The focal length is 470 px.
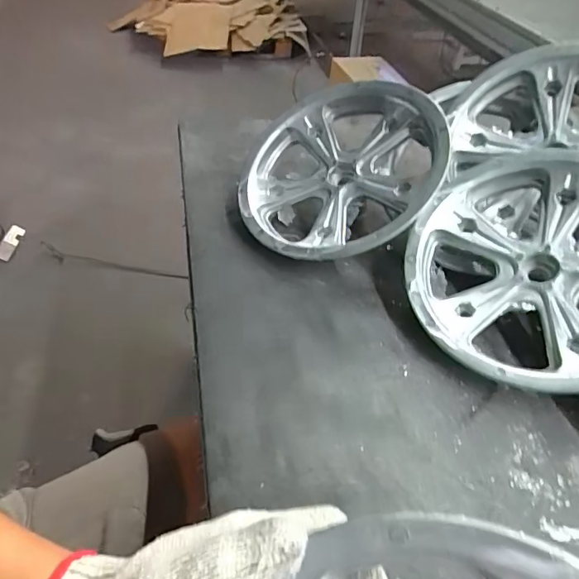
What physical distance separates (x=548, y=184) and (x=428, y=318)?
166 mm

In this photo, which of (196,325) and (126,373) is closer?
(196,325)

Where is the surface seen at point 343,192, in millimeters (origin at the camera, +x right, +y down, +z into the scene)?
(54, -98, 470)

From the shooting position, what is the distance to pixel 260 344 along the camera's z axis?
0.392 m

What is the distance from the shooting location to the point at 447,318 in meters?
0.393

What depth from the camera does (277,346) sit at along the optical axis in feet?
1.286

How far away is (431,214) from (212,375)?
244mm

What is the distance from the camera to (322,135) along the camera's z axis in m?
0.516

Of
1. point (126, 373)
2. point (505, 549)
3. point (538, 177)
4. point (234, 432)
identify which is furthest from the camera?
point (126, 373)

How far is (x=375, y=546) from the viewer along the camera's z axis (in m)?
0.183

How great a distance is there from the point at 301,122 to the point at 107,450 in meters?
0.401

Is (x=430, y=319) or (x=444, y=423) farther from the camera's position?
(x=430, y=319)

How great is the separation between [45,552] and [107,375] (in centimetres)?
110.5

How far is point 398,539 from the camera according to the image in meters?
0.183

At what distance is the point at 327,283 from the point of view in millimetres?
449

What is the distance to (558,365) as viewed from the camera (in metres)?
0.351

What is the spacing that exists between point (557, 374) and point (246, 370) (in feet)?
0.761

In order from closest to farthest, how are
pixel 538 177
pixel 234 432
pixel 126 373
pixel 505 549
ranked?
pixel 505 549
pixel 234 432
pixel 538 177
pixel 126 373

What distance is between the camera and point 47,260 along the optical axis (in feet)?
5.007

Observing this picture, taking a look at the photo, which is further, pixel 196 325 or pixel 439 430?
pixel 196 325

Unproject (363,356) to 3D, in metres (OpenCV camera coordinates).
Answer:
(0.061, 0.055, 0.383)

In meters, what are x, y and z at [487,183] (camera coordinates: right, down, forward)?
(0.184, -0.099, 0.435)

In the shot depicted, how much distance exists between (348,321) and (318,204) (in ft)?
0.479
